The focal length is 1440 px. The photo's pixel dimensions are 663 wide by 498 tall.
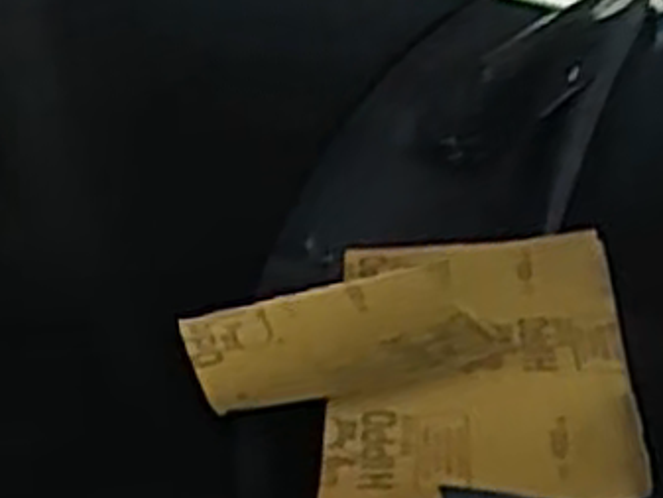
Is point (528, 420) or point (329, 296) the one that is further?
point (329, 296)

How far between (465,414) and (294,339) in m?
0.124

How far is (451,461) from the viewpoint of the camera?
26.60 inches

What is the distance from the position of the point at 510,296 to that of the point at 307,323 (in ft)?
0.361

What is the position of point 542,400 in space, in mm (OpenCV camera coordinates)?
(100, 72, 691)

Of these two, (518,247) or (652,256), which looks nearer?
(518,247)

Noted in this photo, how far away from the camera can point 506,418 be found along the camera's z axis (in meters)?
0.683

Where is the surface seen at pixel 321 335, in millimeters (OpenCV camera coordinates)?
(-5, 47, 777)

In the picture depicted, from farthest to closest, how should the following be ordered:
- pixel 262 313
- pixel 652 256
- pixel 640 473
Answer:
pixel 652 256, pixel 262 313, pixel 640 473

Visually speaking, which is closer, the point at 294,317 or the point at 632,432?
the point at 632,432

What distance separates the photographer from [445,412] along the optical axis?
690 mm

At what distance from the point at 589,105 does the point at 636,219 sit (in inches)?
3.54

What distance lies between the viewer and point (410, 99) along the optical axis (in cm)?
116.9

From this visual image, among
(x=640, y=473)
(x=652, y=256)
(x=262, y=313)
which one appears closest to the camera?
(x=640, y=473)

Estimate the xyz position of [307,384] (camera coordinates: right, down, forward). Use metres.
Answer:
(-0.012, 0.067, 0.714)

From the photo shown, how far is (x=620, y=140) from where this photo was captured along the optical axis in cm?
108.8

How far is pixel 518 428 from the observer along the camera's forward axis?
675mm

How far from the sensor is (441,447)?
679 millimetres

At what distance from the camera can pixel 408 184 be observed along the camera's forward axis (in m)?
1.095

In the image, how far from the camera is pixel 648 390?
114.9 centimetres

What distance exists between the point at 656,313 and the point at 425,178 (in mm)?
201

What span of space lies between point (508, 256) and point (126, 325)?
0.253 metres

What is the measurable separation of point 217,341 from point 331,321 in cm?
6.6
